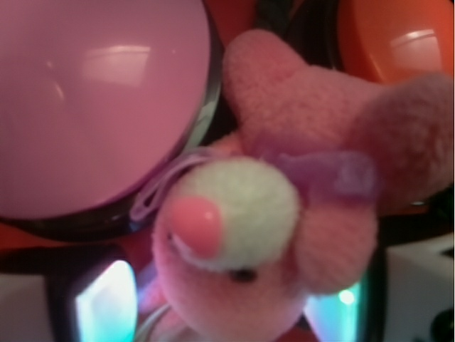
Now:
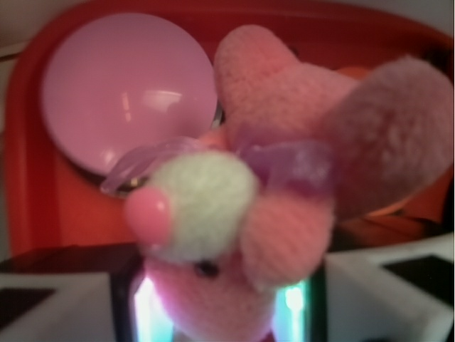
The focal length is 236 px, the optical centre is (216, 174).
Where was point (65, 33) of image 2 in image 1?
out of view
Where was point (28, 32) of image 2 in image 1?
out of view
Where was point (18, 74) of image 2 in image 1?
out of view
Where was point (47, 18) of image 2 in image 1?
out of view
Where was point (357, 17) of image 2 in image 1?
out of view
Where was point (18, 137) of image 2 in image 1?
out of view
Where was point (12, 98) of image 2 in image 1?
out of view
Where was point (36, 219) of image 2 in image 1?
out of view
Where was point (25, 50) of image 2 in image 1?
out of view
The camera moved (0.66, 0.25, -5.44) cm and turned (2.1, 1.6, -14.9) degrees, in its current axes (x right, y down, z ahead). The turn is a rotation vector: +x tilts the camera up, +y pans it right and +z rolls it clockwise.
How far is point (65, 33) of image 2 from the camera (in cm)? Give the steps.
Same point in image 1: out of view, so can't triangulate
Depth by eye ≈ 11.6 cm
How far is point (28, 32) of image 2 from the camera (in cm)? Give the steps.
Same point in image 1: out of view, so can't triangulate
Depth by eye ≈ 12.9 cm
